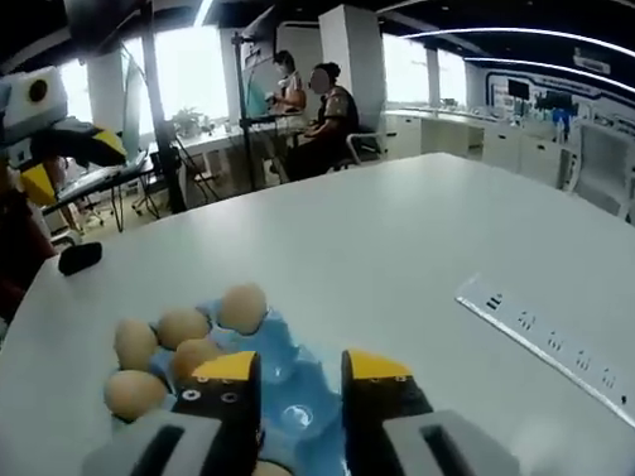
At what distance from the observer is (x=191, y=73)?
3115 mm

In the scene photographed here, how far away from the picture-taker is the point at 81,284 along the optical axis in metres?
0.275

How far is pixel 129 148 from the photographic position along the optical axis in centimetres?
45.8

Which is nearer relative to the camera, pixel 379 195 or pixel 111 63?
pixel 379 195

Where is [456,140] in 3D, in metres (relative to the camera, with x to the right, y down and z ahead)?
(1.813, -1.229, 2.928)

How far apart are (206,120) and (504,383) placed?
3224mm

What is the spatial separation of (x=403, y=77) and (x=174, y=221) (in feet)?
18.482

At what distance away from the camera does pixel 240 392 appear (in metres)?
0.069

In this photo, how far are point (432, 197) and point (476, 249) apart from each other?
18.7 centimetres

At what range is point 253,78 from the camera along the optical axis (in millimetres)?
1420

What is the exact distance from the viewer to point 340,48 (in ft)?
10.762

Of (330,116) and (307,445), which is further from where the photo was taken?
(330,116)

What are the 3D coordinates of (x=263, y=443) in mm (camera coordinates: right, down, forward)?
(-25, 104, 102)

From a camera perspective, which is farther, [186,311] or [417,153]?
[417,153]

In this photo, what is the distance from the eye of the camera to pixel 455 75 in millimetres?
4969

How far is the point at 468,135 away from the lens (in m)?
3.037

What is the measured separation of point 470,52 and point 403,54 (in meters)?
2.241

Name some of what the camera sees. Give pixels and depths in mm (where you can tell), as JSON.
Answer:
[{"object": "bare blue egg tray", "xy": [293, 355], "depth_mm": 164}, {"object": "white power strip", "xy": [551, 344]}]
